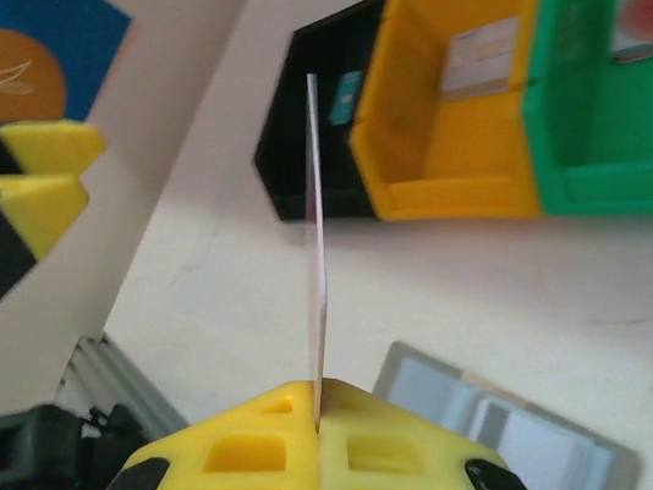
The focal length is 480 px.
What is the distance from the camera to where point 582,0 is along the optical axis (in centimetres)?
29.7

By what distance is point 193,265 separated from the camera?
23.40 inches

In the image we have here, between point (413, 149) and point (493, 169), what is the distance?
0.06 meters

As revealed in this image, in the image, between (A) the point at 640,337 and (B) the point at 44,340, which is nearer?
(A) the point at 640,337

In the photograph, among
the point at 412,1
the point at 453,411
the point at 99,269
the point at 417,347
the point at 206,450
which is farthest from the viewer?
the point at 99,269

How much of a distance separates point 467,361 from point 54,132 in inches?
12.07

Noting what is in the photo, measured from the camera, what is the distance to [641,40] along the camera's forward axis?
29.4cm

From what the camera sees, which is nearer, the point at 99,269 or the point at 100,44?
the point at 100,44

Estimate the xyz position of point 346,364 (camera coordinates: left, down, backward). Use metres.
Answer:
(-0.016, 0.094, -0.380)

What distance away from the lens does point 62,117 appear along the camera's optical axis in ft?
2.23

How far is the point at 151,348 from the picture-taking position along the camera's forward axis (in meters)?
0.60

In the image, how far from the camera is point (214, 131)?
0.68 meters

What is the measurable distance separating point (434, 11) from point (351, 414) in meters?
0.38

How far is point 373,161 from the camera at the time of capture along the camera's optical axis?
0.35m

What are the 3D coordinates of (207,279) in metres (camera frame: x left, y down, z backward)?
(0.140, 0.040, -0.561)

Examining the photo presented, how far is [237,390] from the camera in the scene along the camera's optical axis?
45.8 cm

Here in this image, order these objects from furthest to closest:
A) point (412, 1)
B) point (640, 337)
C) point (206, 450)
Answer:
point (412, 1) > point (640, 337) > point (206, 450)

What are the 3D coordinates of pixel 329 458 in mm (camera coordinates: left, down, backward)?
(0, 29, -65)

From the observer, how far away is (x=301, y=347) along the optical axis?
421 mm

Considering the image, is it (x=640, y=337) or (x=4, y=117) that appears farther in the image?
(x=4, y=117)

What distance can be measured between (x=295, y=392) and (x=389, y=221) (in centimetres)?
32.4

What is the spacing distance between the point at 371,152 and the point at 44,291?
0.60 meters

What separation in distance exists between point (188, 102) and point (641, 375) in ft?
2.44
